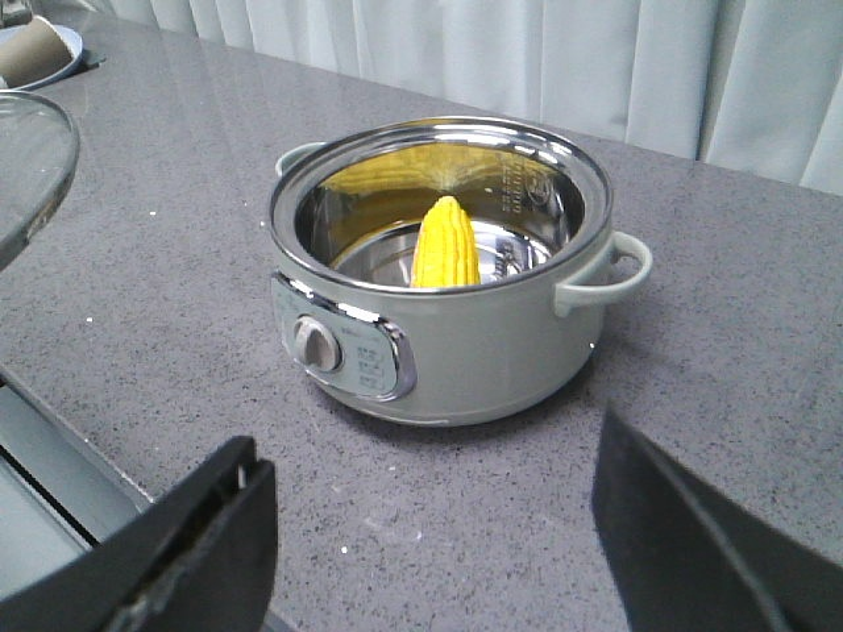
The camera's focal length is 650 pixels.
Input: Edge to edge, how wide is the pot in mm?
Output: The pot: about 235 mm.
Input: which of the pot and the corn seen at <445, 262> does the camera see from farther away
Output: The corn, it's more distant.
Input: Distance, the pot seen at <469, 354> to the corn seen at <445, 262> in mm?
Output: Somewhere around 91 mm.
